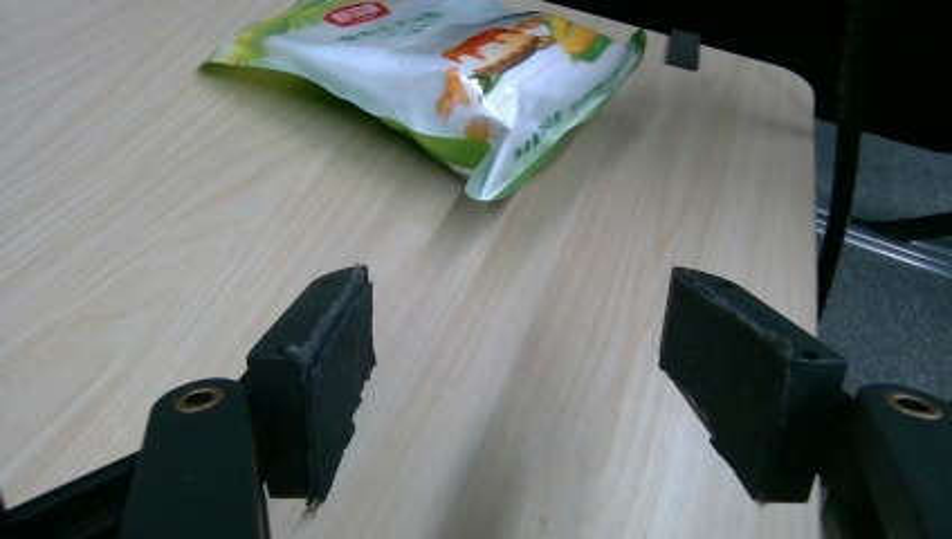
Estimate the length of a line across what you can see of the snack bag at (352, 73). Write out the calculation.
Real size ≈ 18.6 cm
Edge pixels: (222, 47), (585, 120)
Size in pixels = √((585 − 222)² + (120 − 47)²) = 370 px
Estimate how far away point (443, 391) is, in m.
0.165
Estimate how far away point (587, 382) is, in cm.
17.1
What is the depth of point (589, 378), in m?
0.171
